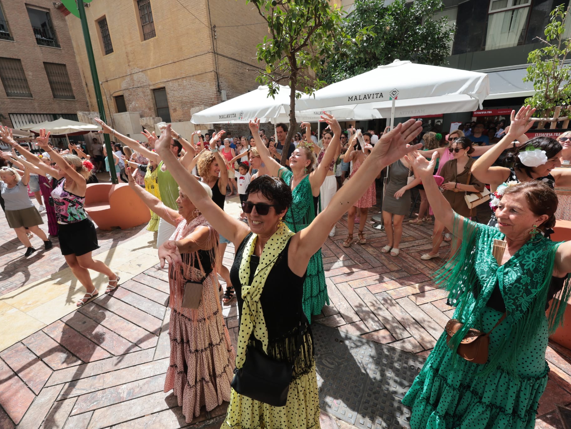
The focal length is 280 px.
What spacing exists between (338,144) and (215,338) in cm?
217

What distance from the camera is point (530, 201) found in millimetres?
1410

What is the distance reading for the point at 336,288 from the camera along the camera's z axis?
383 cm

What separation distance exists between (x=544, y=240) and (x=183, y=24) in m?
17.2

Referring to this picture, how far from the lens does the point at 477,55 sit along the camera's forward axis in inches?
437

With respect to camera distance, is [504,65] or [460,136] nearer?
[460,136]

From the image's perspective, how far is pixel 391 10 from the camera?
9616 mm

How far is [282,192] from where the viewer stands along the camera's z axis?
1.48 meters

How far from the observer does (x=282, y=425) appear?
1.55 m

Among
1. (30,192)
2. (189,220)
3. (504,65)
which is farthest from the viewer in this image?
(504,65)

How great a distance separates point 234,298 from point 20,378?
2.16 m

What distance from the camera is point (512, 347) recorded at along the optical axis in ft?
4.89

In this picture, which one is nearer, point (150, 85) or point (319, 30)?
point (319, 30)

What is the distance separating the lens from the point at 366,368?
2.57m

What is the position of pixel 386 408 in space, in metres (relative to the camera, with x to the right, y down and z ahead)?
(0.82, 1.56, 2.20)

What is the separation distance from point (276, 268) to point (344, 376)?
5.74ft

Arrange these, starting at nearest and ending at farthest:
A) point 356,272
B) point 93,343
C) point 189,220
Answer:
point 189,220 → point 93,343 → point 356,272

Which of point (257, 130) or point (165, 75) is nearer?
point (257, 130)

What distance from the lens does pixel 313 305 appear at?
3.13 metres

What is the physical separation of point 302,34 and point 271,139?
552 cm

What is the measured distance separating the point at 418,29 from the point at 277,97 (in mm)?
7556

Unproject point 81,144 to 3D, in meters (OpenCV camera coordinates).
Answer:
(-13.20, -4.55, 18.12)

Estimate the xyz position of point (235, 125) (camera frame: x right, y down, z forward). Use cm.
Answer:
(-279, -496, 1552)
